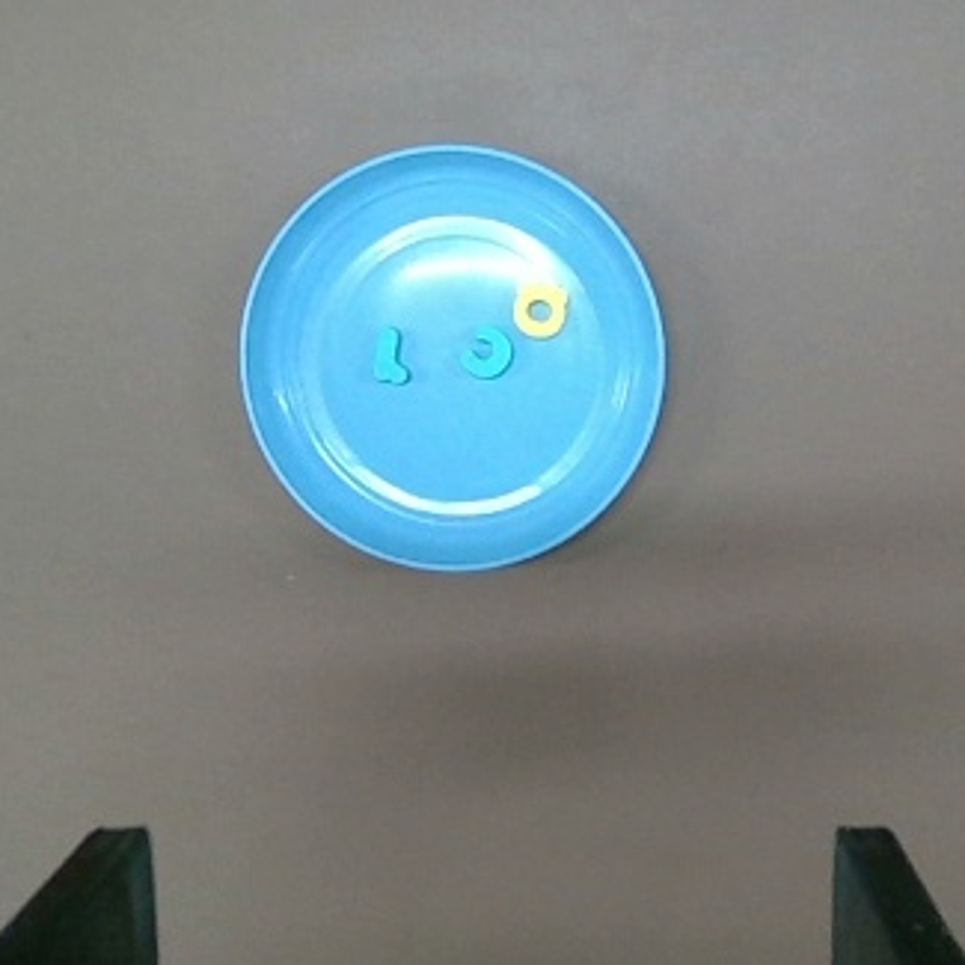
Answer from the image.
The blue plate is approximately 8 inches in width.
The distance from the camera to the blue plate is 22 inches.
